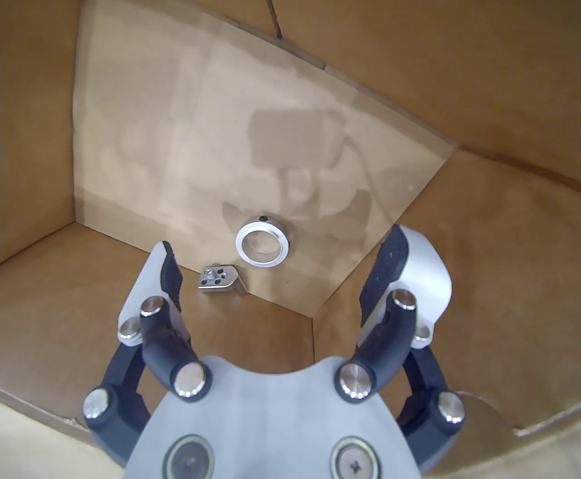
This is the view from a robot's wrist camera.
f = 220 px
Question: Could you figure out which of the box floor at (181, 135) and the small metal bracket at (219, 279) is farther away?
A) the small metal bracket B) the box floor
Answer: A)

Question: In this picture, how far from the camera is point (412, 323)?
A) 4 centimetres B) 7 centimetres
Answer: B)

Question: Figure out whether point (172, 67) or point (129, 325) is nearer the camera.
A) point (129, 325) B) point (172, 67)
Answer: A)

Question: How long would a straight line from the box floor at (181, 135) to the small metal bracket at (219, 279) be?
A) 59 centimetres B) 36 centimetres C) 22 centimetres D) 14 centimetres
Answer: D)

